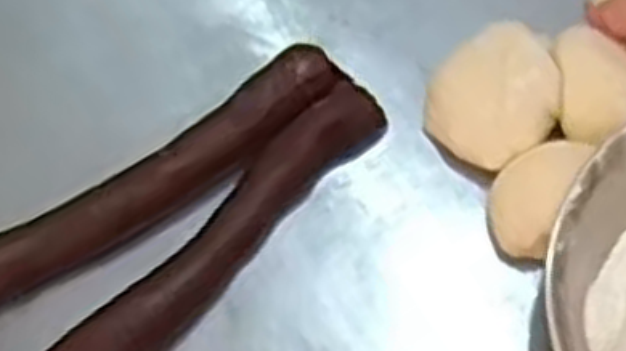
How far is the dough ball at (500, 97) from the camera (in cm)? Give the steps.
Edge pixels: (491, 23), (491, 173)
True size ~ 7.2 cm
Size in the image = 173 - 23 = 150 px
Focal length ~ 1200 px
Depth = focal length * true size / size in the image = 1200 * 7.2 / 150 = 57.6 cm
